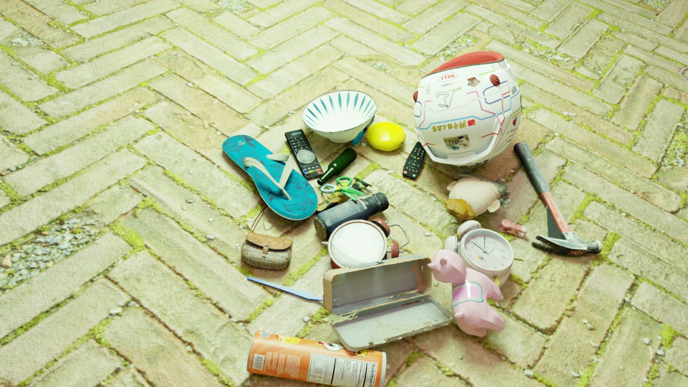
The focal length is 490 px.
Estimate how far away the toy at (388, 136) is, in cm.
118.0
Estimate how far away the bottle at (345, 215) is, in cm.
99.5
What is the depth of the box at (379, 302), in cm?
83.7
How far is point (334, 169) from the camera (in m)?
1.077
